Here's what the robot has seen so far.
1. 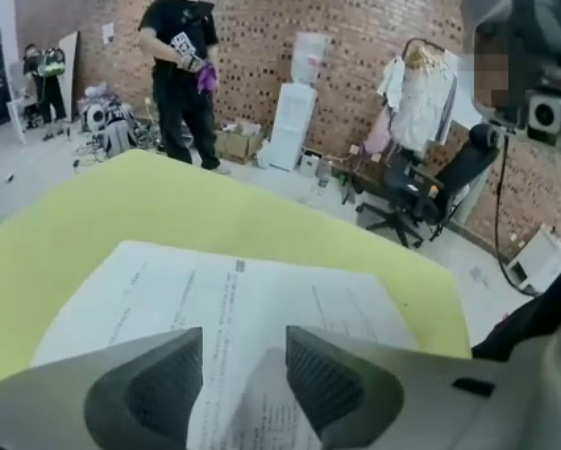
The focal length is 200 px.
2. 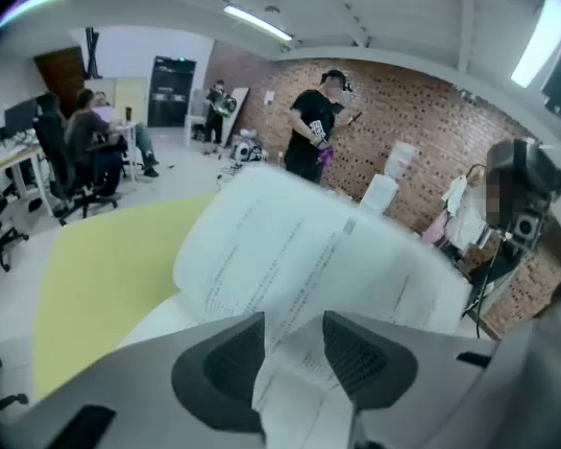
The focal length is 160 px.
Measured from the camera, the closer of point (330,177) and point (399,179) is point (399,179).
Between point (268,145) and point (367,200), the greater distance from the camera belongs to point (268,145).
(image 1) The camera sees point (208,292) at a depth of 0.5 feet.
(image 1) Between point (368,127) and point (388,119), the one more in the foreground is point (388,119).
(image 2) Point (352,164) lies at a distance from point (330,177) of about 1.4 feet.
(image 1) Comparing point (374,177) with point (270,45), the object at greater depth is point (374,177).
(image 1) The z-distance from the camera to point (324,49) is 4.8 feet.
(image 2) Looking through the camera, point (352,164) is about 7.2 feet away.
